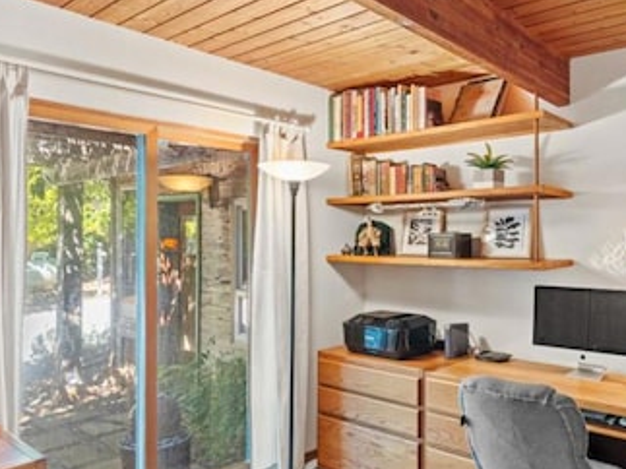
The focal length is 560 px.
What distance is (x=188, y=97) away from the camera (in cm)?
300

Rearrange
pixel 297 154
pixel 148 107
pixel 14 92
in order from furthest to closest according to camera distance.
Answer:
pixel 297 154 → pixel 148 107 → pixel 14 92

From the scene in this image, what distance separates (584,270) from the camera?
2861 mm

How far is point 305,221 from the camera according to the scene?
135 inches

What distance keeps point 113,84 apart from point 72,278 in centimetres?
92

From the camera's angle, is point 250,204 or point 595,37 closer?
point 595,37

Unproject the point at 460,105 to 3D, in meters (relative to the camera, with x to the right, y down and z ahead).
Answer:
(0.86, -0.74, 3.21)

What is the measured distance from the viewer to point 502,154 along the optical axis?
319cm

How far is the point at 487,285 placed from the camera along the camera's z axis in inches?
127

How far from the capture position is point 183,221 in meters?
3.15

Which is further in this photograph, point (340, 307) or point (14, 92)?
point (340, 307)

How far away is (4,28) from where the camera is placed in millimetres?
2448

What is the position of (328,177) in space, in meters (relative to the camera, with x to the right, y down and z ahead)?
(0.12, -0.37, 3.70)

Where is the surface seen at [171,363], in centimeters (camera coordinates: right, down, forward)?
(-74, 69, 308)

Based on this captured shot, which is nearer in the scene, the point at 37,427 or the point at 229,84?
the point at 37,427

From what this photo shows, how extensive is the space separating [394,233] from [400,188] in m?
0.37

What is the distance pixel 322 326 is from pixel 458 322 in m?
0.87

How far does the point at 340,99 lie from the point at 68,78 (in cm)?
163

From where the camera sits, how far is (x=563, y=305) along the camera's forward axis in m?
2.77

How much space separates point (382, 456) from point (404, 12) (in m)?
2.29

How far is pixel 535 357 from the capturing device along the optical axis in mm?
2988

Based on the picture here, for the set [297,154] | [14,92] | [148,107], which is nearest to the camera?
[14,92]

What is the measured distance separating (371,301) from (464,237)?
0.99 m
